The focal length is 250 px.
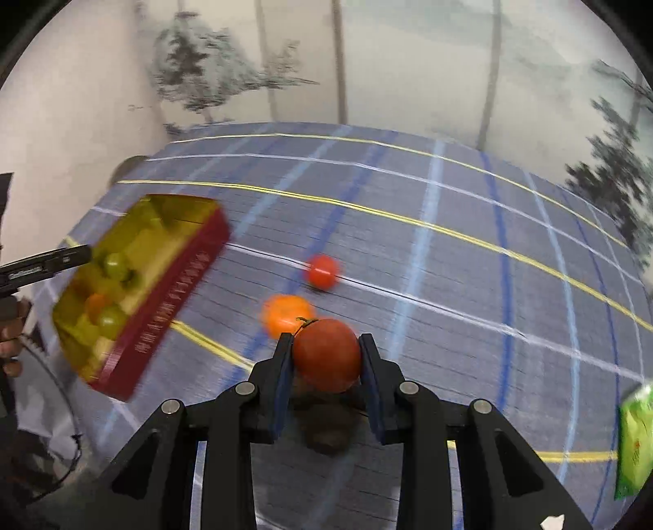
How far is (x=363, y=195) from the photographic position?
0.314 m

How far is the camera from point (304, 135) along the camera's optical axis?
46.9 cm

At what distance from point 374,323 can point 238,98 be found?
1380 millimetres

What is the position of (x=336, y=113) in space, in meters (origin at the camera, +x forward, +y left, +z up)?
(0.784, -0.044, 0.603)

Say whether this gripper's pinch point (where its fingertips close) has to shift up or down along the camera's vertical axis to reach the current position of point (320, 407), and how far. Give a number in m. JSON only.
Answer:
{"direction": "down", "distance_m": 0.044}

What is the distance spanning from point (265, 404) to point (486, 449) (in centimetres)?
6.9

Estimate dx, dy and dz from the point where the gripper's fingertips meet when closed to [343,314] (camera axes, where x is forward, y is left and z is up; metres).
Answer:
(0.081, -0.014, 0.004)

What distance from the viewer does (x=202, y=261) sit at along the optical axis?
23.7 centimetres

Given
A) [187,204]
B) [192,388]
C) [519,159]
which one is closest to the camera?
[192,388]

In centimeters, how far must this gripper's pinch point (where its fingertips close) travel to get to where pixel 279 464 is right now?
10.1

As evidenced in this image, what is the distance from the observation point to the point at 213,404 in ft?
0.238

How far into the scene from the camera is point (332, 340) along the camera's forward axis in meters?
0.103

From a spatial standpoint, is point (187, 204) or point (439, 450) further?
point (187, 204)

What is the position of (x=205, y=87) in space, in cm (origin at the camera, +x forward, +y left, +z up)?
(99.7, 68.1, 108.3)

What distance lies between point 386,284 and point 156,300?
211mm

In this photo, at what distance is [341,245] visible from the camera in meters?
0.260

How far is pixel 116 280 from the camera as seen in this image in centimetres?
24.8

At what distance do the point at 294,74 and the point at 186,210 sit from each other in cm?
89.6

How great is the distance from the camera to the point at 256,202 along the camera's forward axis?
1.053 ft

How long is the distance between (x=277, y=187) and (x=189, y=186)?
181 mm

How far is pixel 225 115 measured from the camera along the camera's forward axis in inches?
44.77

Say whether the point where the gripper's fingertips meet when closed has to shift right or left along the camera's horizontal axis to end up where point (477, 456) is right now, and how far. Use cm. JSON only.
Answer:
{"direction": "right", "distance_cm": 4.1}

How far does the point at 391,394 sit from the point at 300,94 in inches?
43.98

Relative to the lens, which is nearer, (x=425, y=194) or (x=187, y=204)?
(x=187, y=204)

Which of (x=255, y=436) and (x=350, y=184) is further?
(x=350, y=184)

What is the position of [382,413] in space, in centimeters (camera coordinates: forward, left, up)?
(6.9, -1.8, -4.3)

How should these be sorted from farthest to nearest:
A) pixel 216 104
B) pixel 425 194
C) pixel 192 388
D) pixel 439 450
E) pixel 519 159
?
pixel 216 104
pixel 519 159
pixel 425 194
pixel 192 388
pixel 439 450
